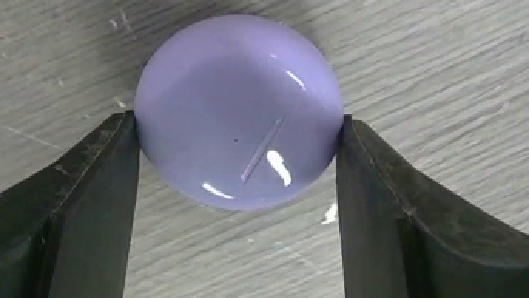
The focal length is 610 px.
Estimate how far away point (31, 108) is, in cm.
15.8
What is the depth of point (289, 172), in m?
0.14
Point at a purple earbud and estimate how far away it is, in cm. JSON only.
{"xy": [238, 104], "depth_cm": 13.1}
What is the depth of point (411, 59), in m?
0.17
